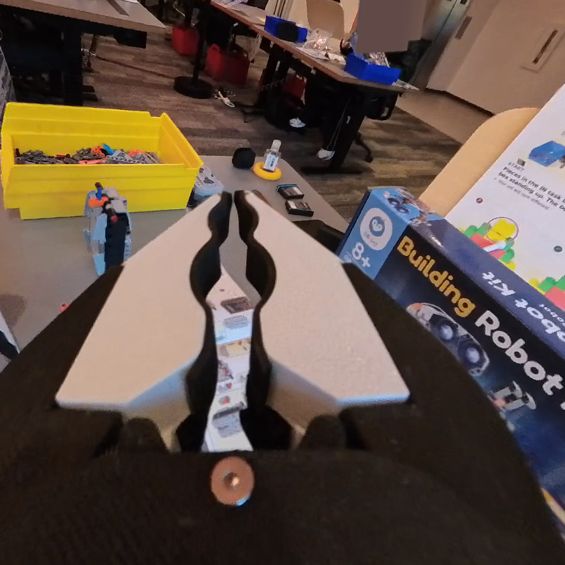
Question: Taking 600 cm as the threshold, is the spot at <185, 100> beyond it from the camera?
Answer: no

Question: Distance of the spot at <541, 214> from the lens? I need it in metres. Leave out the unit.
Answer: 0.41

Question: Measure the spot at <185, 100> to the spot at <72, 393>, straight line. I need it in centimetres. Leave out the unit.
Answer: 343

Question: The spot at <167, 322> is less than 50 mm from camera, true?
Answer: no

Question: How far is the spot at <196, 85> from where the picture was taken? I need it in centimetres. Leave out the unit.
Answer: 307

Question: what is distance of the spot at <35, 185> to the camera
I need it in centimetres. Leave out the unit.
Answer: 46

